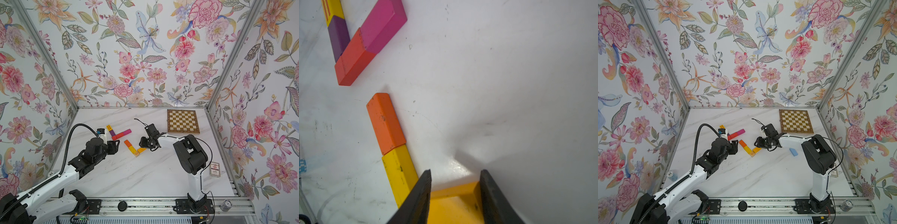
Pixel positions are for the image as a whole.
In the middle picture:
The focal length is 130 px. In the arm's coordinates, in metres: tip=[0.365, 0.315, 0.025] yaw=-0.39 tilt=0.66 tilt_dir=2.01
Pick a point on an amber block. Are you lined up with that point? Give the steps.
Amber block: at (454, 205)
Spot straight below the gripper: (462, 171)
Error right in the image ≈ 0.001 m
Error up in the image ≈ -0.017 m
Image right, in the arm's axes = (cos(yaw), sin(yaw)) = (cos(-0.39), sin(-0.39)) = (0.925, -0.380)
Image up, in the arm's axes = (-sin(yaw), cos(yaw)) = (0.380, 0.925)
Move = error right × image right + error up × image up = 0.001 × (0.925, -0.380) + (-0.017) × (0.380, 0.925) = (-0.006, -0.016) m
New position = tip + move = (0.365, 0.315) + (-0.006, -0.016) = (0.359, 0.299) m
Length of the move = √((-0.006)² + (-0.016)²) = 0.017 m
Lined up (within 0.02 m)? 0.017 < 0.02, so yes
